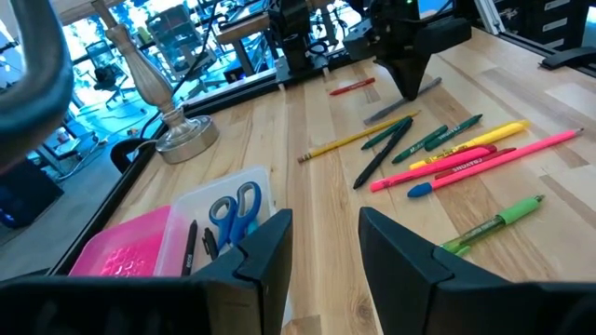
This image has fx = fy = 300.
The range from the camera to point (151, 258) is 37.5 centimetres.
The camera's distance to the short red stick at (352, 87) comes out to 57.0 centimetres.
From where the picture was taken, the pen at (401, 100) is about 47.0 centimetres away.
Of the two, point (172, 110) and point (500, 207), the one nearest the camera is point (500, 207).
Between point (213, 97) and point (283, 127), the nearer to the camera turns out to be point (283, 127).
In camera coordinates, point (254, 104) has a depth of 68.2 centimetres.
